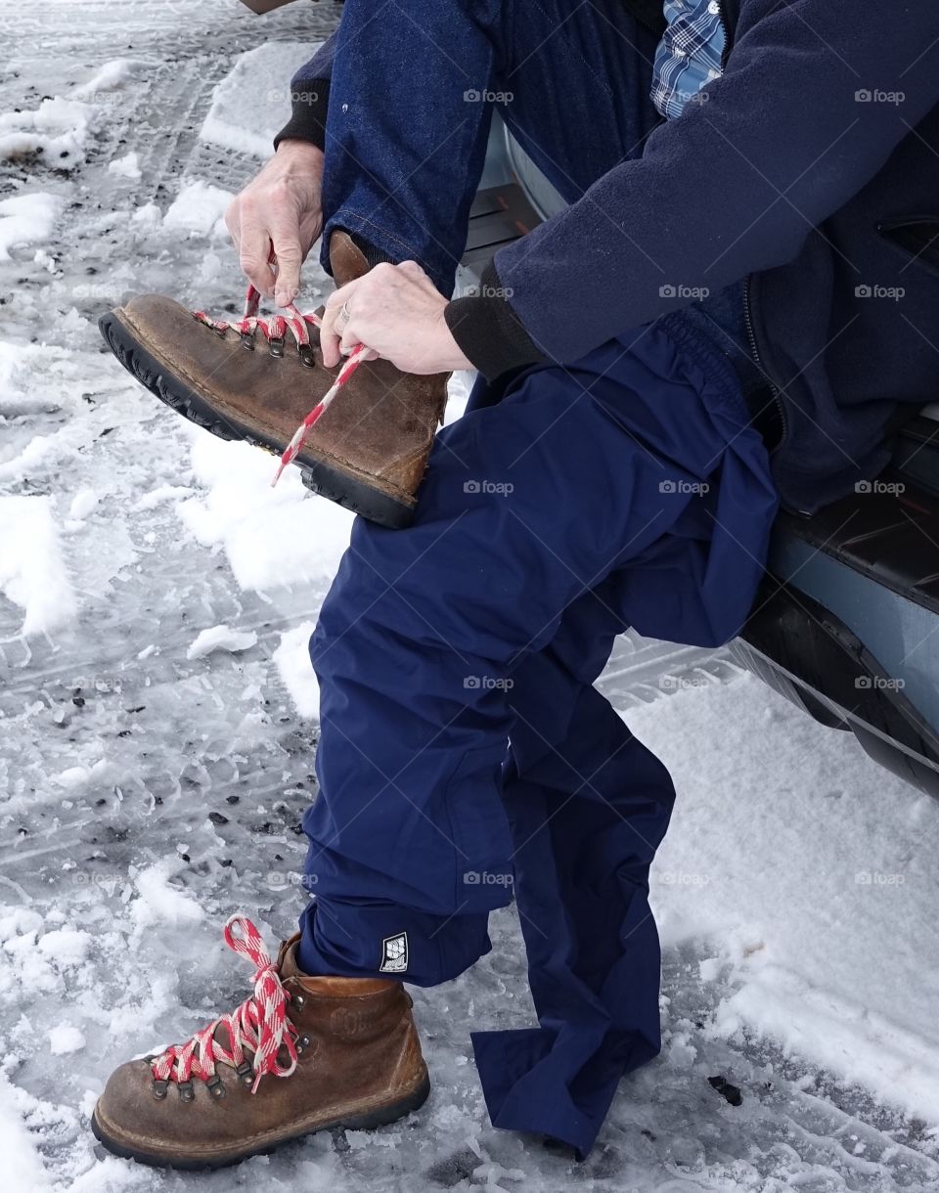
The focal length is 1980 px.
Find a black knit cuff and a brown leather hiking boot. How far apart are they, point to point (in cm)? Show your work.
Black knit cuff: at (490, 329), depth ≈ 161.2 cm
Brown leather hiking boot: at (287, 391), depth ≈ 170.7 cm
Difference in the image plane ≈ 18.0 cm
Depth difference = 170.7 − 161.2 = 9.5 cm
Total distance = √(difference in the image plane² + depth difference²) = √(18.0² + 9.5²) = 20.4 cm
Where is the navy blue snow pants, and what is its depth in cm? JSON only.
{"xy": [521, 704], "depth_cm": 179.3}
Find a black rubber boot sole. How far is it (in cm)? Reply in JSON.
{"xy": [269, 1149], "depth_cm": 177.4}
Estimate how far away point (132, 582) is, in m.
2.43
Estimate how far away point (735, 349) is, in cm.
170.8
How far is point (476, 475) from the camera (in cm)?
169.5
